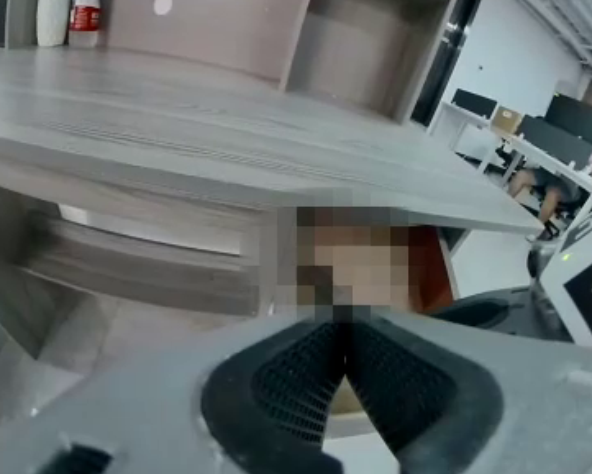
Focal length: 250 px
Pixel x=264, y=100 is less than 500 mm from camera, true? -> Yes.
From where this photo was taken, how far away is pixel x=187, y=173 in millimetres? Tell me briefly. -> Around 143 mm.
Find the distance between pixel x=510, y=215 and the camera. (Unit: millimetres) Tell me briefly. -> Roughly 212 mm from the viewpoint.
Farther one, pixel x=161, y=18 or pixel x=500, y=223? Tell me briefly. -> Pixel x=161, y=18 is the farther one.
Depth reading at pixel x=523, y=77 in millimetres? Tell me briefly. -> Around 2327 mm.
